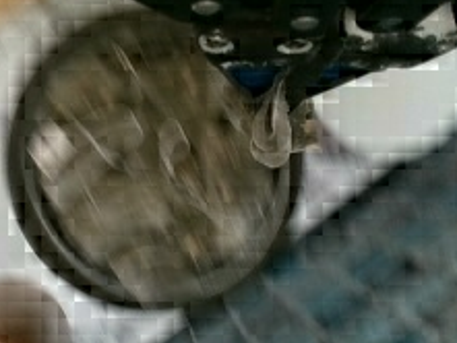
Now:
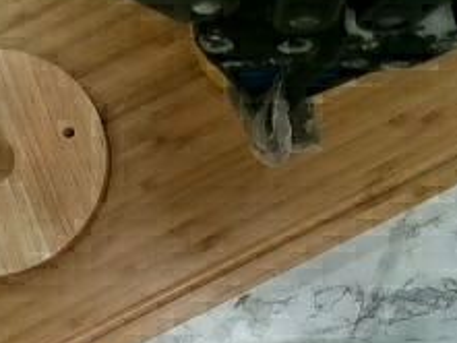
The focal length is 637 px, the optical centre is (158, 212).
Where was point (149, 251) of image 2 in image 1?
out of view
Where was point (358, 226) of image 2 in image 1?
out of view
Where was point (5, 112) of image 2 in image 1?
out of view
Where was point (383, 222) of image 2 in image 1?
out of view
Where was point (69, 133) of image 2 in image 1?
out of view
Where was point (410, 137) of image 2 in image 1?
out of view
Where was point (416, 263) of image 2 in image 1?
out of view
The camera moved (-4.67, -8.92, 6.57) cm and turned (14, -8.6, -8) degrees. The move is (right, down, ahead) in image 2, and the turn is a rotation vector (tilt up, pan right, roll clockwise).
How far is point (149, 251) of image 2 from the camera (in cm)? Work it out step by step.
Match in image 1: out of view, so can't triangulate
Depth ~ 40.0 cm
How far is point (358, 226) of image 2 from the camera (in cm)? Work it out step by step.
Match in image 1: out of view, so can't triangulate
Depth ~ 39.7 cm
